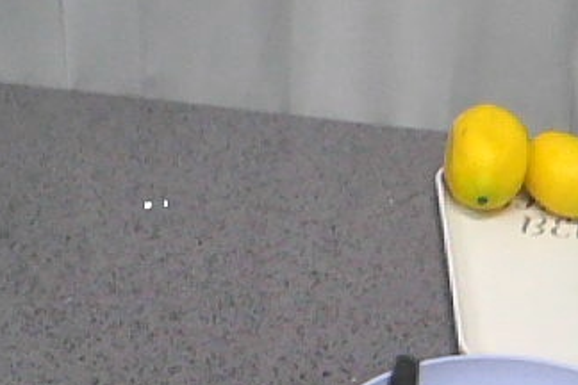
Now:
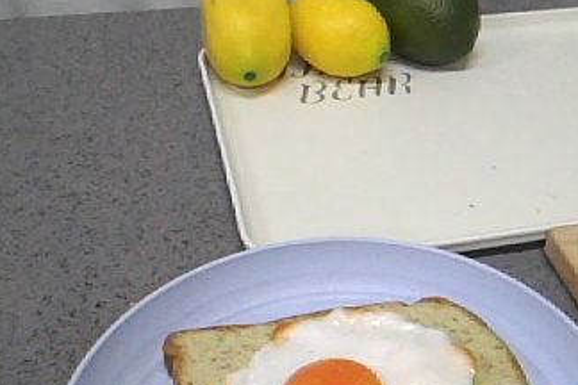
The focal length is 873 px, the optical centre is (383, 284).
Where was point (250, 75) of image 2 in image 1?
[482, 200]
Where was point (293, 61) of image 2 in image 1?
[520, 194]
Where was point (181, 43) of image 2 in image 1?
[419, 160]
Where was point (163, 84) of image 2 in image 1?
[400, 192]
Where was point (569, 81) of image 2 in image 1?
out of view
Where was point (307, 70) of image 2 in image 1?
[530, 204]
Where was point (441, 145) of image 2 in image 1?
out of view
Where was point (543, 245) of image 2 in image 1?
out of view
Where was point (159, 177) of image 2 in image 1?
[389, 273]
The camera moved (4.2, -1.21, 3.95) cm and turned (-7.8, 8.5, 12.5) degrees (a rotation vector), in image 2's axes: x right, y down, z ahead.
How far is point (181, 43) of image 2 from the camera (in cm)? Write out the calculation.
In image 1: (419, 160)
Lens distortion: small
Corrected for the turn = (419, 160) rotated by (7.8, -8.5, -12.5) degrees = (247, 44)
Parallax in x = 247 - 181 = 66 px
Pixels from centre = 247 - 383 = -136 px
Depth = (focal length · move right - pixels from centre · move ahead) / parallax = (873 · 4.2 - (-136) · 3.95) / 66 = (3666.6 - (-537.2)) / 66 = 4203.8 / 66 = 63.7 cm
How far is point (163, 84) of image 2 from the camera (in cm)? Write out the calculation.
In image 1: (400, 192)
Lens distortion: small
Corrected for the turn = (400, 192) rotated by (7.8, -8.5, -12.5) degrees = (235, 81)
Parallax in x = 235 - 163 = 72 px
Pixels from centre = 235 - 383 = -148 px
Depth = (focal length · move right - pixels from centre · move ahead) / parallax = (873 · 4.2 - (-148) · 3.95) / 72 = (3666.6 - (-584.6)) / 72 = 4251.2 / 72 = 59.0 cm
